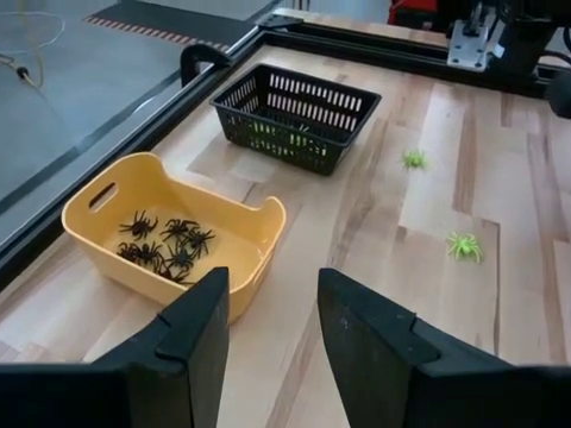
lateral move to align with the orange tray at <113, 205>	left by 11.9 cm
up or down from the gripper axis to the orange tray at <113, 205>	down
